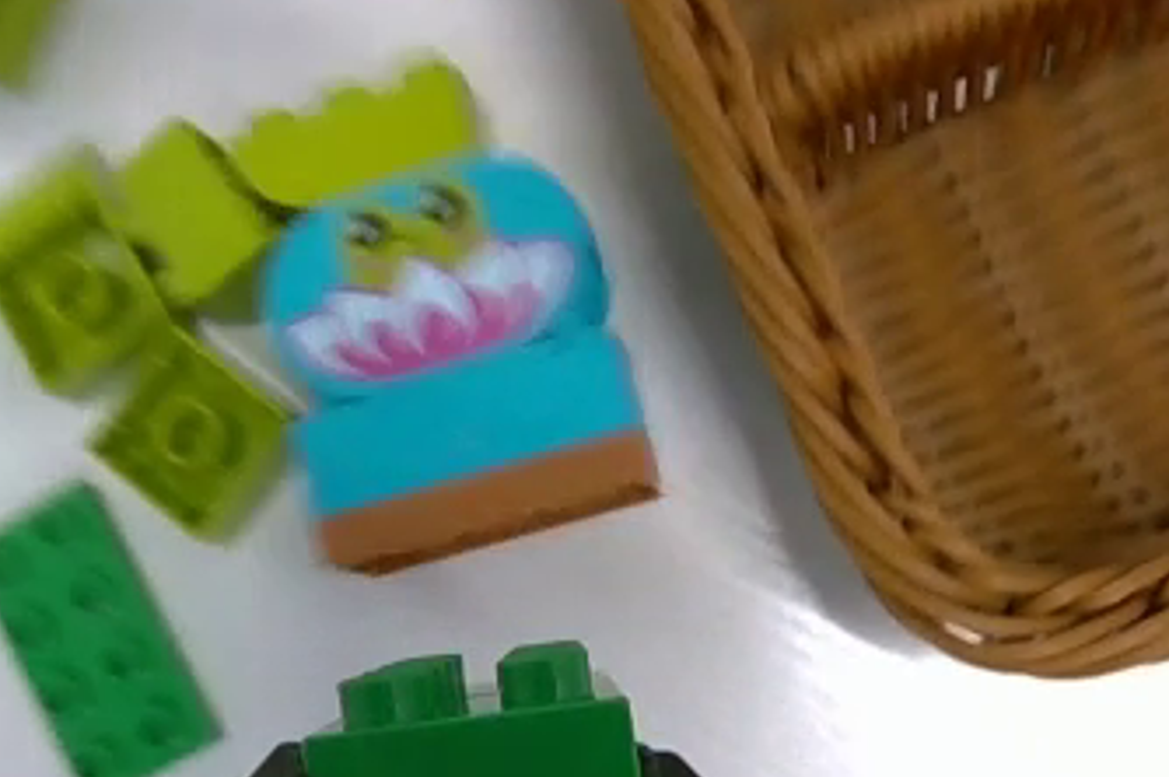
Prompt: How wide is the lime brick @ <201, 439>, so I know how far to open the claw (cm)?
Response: ~3.3 cm.

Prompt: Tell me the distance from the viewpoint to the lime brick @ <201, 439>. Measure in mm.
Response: ~282 mm.

